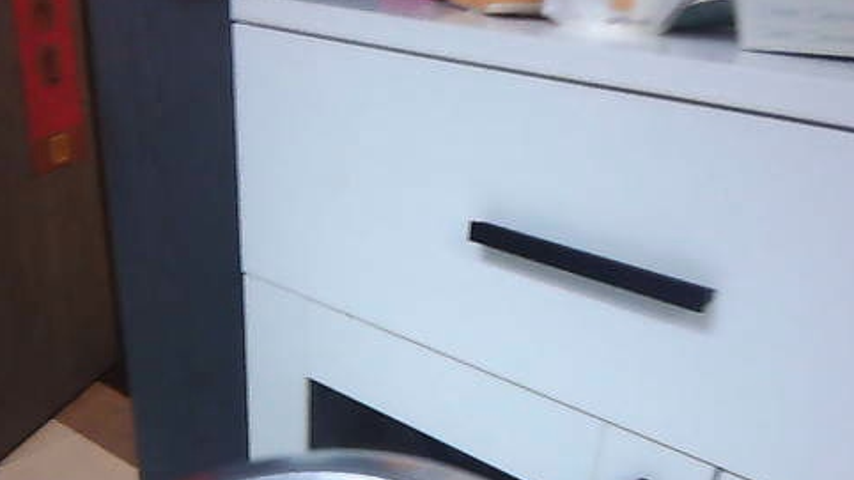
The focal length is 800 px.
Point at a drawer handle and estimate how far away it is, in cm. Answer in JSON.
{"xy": [590, 264], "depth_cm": 44.2}
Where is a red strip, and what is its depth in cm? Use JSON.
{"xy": [46, 48], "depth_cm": 171.7}
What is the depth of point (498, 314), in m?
0.495
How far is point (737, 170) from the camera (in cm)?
38.8
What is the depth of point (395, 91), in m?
0.483
